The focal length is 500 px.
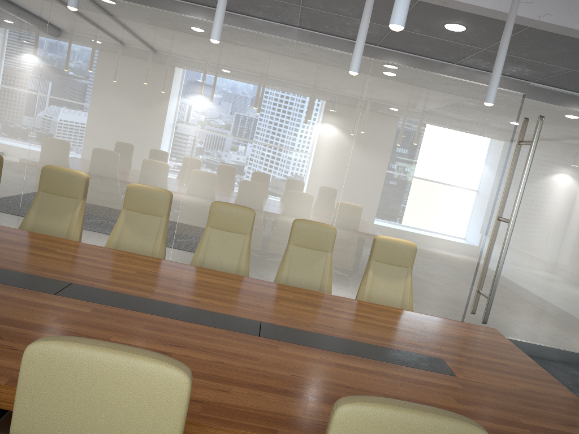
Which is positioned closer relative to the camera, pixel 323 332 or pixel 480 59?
pixel 323 332

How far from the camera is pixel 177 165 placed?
21.0ft

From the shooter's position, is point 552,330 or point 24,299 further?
point 552,330

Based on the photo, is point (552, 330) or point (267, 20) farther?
point (552, 330)

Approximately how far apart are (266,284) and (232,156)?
268 cm

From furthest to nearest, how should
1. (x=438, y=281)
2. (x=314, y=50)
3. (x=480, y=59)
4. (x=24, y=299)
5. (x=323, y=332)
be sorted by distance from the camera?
(x=438, y=281) > (x=314, y=50) > (x=480, y=59) > (x=323, y=332) > (x=24, y=299)

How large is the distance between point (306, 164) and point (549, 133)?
124 inches

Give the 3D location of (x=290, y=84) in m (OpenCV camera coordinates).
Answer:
(0.01, -1.66, 6.29)

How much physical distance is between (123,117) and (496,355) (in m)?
5.01

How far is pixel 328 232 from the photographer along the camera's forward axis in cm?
475

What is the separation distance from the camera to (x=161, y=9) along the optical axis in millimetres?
6119

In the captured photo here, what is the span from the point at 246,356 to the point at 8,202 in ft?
16.9

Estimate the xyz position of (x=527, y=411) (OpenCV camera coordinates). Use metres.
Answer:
(1.31, 1.07, 2.75)

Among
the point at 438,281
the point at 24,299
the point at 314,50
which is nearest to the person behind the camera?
the point at 24,299

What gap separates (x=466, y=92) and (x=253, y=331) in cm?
471

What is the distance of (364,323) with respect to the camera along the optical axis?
3.67 metres

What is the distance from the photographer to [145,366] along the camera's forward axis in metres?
1.27

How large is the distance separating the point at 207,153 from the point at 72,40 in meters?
2.14

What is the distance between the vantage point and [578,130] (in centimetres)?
647

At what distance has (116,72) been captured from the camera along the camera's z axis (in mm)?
6236

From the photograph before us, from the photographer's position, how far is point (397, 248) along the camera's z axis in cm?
484

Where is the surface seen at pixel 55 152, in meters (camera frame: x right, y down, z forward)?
(-2.97, -0.81, 6.35)

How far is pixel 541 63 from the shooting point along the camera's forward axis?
213 inches
